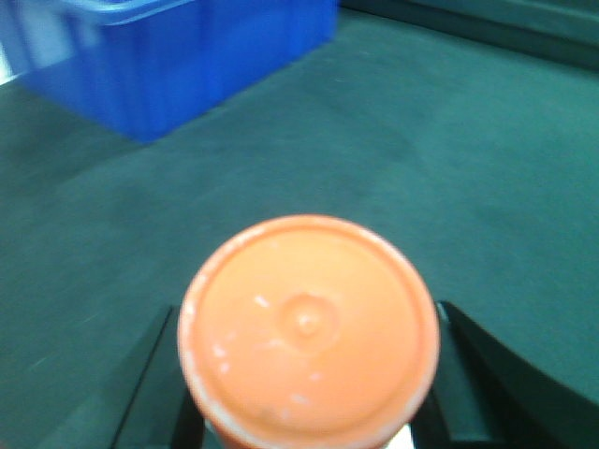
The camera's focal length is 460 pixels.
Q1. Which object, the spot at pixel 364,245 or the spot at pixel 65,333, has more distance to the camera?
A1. spot at pixel 65,333

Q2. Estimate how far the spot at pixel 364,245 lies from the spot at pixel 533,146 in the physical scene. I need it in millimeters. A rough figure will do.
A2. 590

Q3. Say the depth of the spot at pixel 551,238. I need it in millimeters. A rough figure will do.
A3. 474

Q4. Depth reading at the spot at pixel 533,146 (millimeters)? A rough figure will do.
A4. 599

